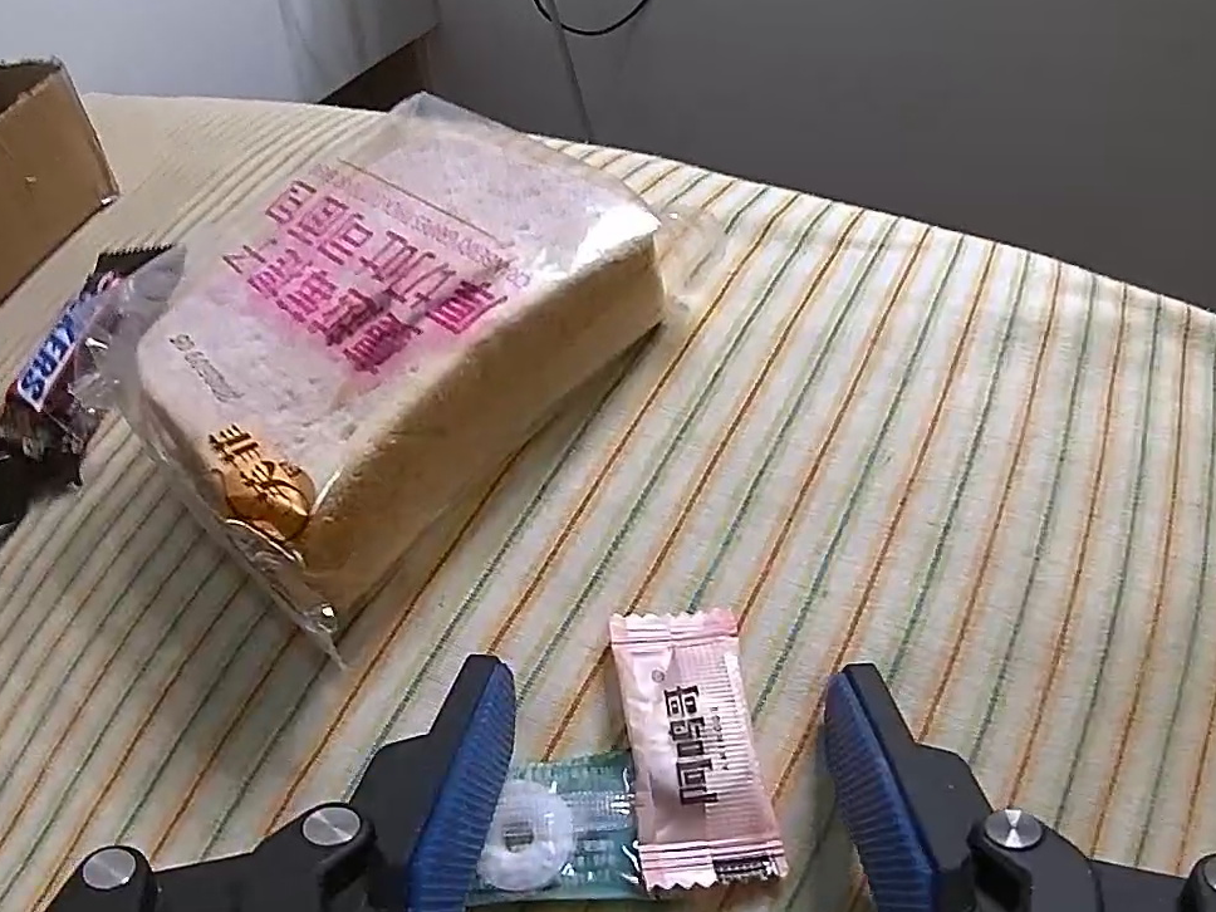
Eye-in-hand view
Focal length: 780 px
### Which is farther out, the pink candy packet located at (702,803) or the bagged bread loaf located at (359,344)?
bagged bread loaf

### What would you say the width of the pink candy packet located at (702,803) is? I need it in cm.
1.9

### The pink candy packet located at (702,803) is how far from the bagged bread loaf located at (359,344)? I need it in cm.
10.1

